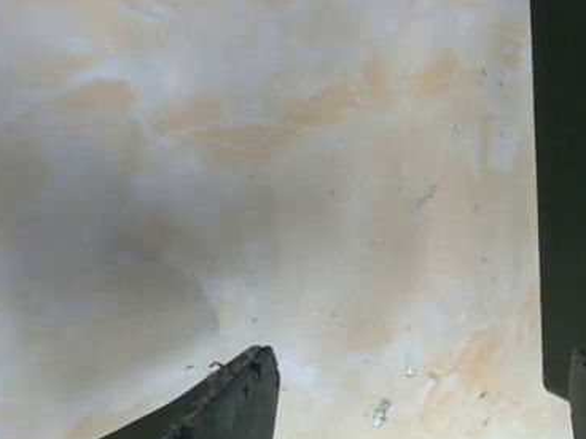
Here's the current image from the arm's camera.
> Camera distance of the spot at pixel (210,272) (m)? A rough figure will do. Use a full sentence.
The spot at pixel (210,272) appears at a camera distance of 0.16 m.
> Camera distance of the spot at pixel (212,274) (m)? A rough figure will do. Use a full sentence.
The spot at pixel (212,274) appears at a camera distance of 0.16 m.
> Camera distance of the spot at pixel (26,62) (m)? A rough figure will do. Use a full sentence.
The spot at pixel (26,62) appears at a camera distance of 0.13 m.
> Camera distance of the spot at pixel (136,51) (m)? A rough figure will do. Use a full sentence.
The spot at pixel (136,51) appears at a camera distance of 0.14 m.
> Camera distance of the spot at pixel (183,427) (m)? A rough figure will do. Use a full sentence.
The spot at pixel (183,427) appears at a camera distance of 0.10 m.
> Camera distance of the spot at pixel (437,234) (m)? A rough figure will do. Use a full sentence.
The spot at pixel (437,234) appears at a camera distance of 0.19 m.
